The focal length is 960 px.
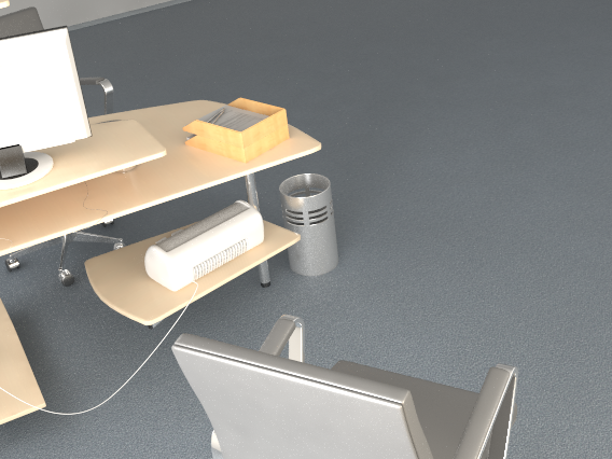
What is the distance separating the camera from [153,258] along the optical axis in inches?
135

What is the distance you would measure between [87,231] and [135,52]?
255 cm

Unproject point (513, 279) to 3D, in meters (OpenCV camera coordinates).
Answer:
(0.81, 0.19, 3.78)

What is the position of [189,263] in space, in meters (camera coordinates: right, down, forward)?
(-0.42, 0.12, 3.41)

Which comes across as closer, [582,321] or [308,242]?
[582,321]

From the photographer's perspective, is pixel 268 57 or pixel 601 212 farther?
pixel 268 57

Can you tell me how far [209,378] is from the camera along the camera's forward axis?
1.89 m

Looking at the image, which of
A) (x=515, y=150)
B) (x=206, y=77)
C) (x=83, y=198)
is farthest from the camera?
(x=206, y=77)

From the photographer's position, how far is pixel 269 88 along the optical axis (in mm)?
5803

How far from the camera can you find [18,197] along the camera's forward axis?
113 inches

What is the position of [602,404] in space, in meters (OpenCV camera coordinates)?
(0.95, 0.56, 3.12)

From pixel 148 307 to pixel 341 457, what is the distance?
161cm

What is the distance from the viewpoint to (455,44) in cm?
611

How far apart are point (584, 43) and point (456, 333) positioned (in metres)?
3.04

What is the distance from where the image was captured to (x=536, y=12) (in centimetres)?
648

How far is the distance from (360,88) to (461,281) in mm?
2132

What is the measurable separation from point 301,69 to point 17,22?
7.57 ft

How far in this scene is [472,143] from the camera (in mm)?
4846

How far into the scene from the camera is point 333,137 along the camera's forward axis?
510 cm

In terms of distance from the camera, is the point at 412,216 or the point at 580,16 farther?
the point at 580,16

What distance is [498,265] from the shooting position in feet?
12.7

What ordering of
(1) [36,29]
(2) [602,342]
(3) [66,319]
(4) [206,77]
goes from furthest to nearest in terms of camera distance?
(4) [206,77] > (1) [36,29] > (3) [66,319] > (2) [602,342]

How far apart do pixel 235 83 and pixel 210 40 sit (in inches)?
36.8
